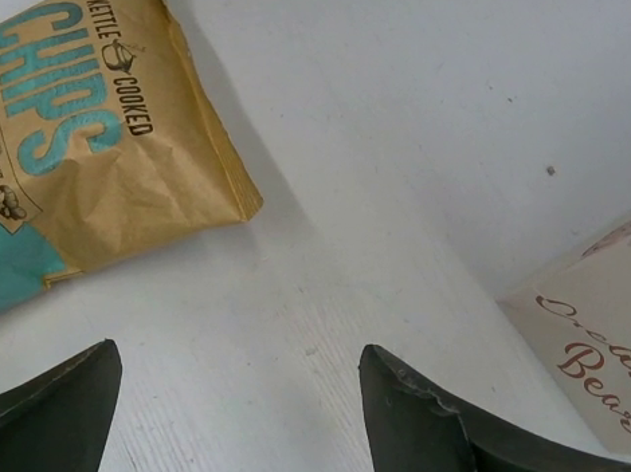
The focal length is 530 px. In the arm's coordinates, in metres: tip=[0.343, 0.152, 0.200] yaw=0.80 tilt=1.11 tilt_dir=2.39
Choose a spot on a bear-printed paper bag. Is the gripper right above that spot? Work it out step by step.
Bear-printed paper bag: at (602, 317)
Going straight down, the gripper lands at: (261, 389)
Offset right in the image: about 0.161 m
Offset up in the image: about 0.029 m
Image right, in the arm's axes = (cos(yaw), sin(yaw)) = (cos(0.80), sin(0.80)) = (0.697, 0.717)
Image up, in the arm's axes = (-sin(yaw), cos(yaw)) = (-0.717, 0.697)
Move = offset right * image right + offset up * image up = 0.161 * (0.697, 0.717) + 0.029 * (-0.717, 0.697) = (0.091, 0.136) m
New position = tip + move = (0.343, 0.152) + (0.091, 0.136) = (0.434, 0.288) m
Distance to move = sqrt(0.091^2 + 0.136^2) = 0.164 m
Lined up (within 0.02 m)? 0.164 >= 0.02, so no
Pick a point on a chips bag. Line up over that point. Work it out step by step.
Chips bag: at (53, 149)
Going straight down, the gripper lands at: (261, 389)
Offset right in the image: about -0.101 m
Offset up in the image: about 0.113 m
Image right, in the arm's axes = (cos(yaw), sin(yaw)) = (cos(0.80), sin(0.80)) = (0.697, 0.717)
Image up, in the arm's axes = (-sin(yaw), cos(yaw)) = (-0.717, 0.697)
Move = offset right * image right + offset up * image up = -0.101 * (0.697, 0.717) + 0.113 * (-0.717, 0.697) = (-0.151, 0.006) m
New position = tip + move = (0.343, 0.152) + (-0.151, 0.006) = (0.192, 0.158) m
Distance to move = sqrt((-0.151)^2 + 0.006^2) = 0.151 m
Lined up to begin with (within 0.02 m)? 0.151 >= 0.02, so no
